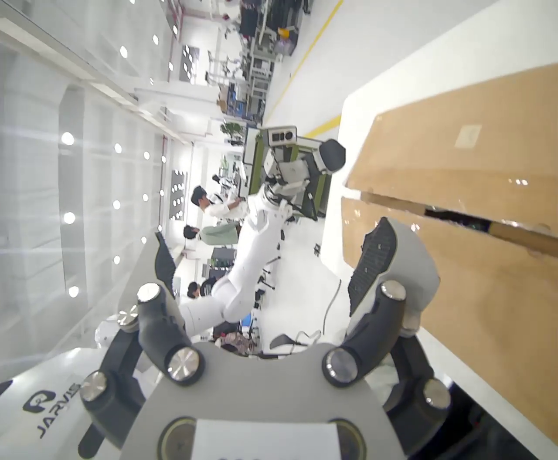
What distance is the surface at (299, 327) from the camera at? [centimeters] Around 238.8 centimeters
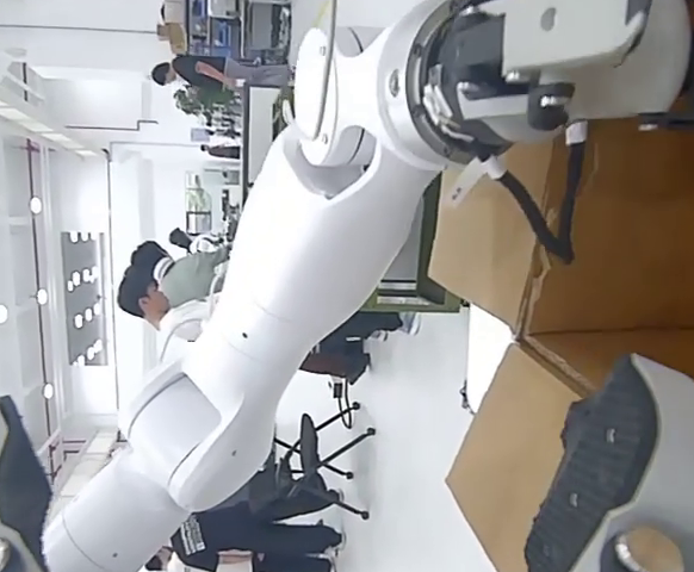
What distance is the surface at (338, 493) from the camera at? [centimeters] Around 389.9 centimeters
